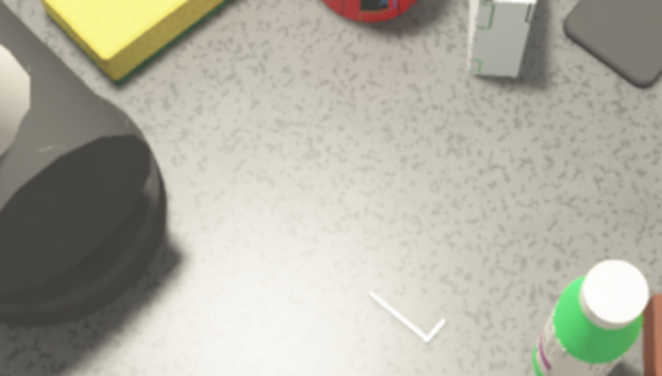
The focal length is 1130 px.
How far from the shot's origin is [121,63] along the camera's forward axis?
0.703 meters

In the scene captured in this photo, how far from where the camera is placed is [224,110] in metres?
0.712

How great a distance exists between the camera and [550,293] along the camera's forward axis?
65.9 cm

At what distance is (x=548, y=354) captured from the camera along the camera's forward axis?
596mm

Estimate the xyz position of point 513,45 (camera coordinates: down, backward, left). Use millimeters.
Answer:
(-85, -679, -109)

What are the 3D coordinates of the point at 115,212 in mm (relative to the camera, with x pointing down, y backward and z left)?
(13, -613, 112)

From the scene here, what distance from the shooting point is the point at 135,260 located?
648mm

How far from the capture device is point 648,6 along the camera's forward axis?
72.2 cm

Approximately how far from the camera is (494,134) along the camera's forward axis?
2.297 feet

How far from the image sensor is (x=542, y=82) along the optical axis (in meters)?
0.713

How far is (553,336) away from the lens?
1.876 feet
